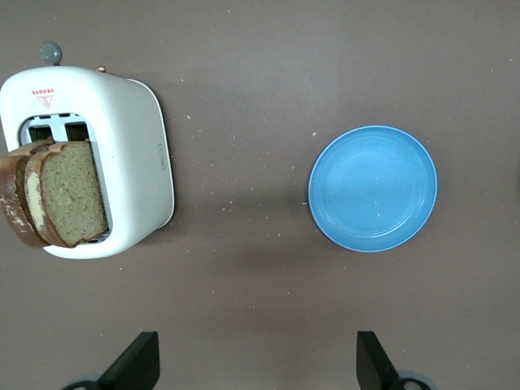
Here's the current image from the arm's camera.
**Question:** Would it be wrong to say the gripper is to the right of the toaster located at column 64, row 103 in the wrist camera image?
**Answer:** no

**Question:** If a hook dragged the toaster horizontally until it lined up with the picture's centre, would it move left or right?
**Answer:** right

